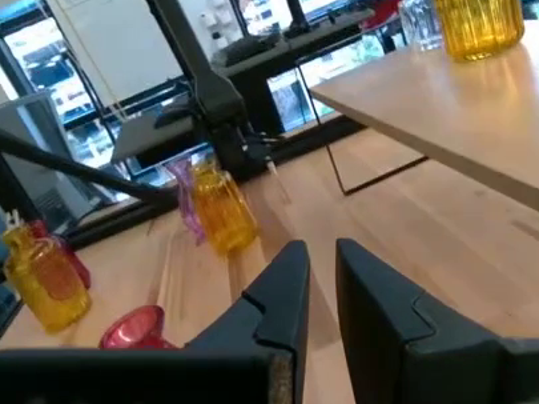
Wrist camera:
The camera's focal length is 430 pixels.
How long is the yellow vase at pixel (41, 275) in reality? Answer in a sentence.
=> It's about 13.4 cm long.
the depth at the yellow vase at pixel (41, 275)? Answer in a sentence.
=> I'd say 50.4 cm.
